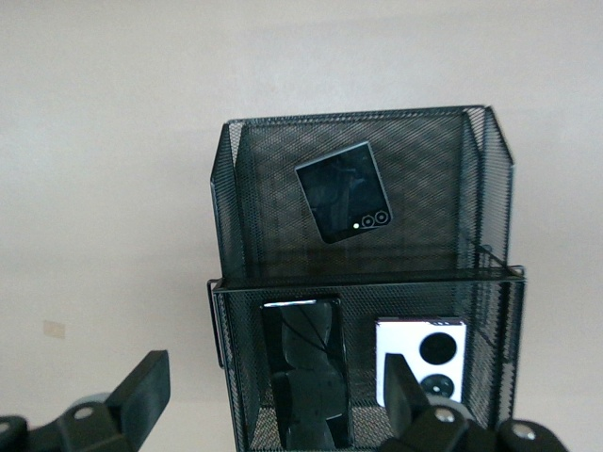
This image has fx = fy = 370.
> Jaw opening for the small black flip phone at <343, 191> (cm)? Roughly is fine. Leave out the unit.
7
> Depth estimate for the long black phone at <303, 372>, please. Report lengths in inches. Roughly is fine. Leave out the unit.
13
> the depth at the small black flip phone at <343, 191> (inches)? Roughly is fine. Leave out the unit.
14
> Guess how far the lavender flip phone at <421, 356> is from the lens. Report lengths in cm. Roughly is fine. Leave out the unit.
31
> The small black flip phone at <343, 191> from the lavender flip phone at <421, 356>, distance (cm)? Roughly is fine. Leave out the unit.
16
